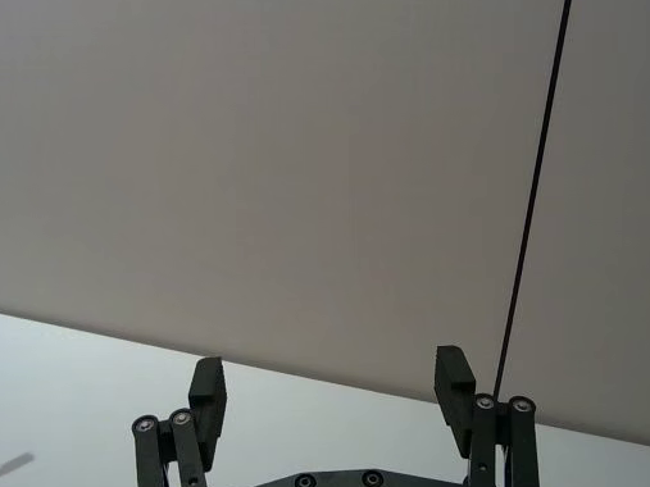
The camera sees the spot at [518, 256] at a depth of 43.3 centimeters.
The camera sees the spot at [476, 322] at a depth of 45.7 centimeters.
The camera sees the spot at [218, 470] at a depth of 38.0 centimeters.
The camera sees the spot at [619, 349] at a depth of 43.1 centimeters.
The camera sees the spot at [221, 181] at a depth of 48.5 centimeters.
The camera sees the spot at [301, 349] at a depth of 51.1 centimeters.
